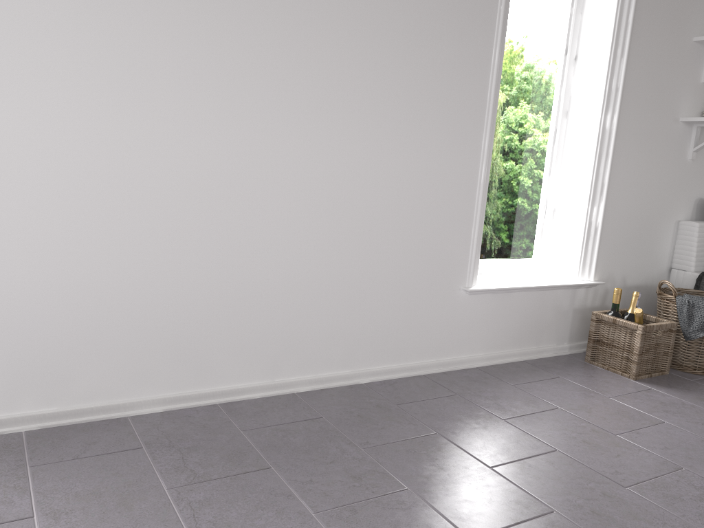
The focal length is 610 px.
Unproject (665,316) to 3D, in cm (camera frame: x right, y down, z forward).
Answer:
(156, 26, 303)

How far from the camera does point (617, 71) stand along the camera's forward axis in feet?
9.69

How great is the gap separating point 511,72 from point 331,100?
1.19m

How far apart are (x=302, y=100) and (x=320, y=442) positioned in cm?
116

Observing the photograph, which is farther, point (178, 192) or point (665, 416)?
point (665, 416)

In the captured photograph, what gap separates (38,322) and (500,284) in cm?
190

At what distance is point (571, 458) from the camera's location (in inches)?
77.2

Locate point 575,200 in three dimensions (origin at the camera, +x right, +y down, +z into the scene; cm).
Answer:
(114, -33, 312)

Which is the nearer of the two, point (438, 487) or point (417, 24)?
point (438, 487)

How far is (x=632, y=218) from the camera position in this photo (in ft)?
10.5

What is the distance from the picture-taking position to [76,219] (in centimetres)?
183

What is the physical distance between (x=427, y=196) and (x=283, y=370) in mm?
905

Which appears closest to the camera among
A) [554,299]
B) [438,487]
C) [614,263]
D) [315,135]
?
[438,487]

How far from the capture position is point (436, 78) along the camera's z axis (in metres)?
2.40

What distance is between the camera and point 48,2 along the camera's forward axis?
1689 mm

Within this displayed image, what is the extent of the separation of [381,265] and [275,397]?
66 centimetres

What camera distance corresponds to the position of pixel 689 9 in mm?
3133

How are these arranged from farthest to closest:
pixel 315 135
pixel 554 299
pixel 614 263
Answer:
pixel 614 263 > pixel 554 299 > pixel 315 135

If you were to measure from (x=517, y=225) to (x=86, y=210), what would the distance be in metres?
2.13

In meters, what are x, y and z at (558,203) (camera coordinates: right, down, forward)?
(1.09, -0.32, 3.21)

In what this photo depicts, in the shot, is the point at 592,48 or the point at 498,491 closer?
the point at 498,491

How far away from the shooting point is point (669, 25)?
3.07m

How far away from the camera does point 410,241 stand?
8.16ft
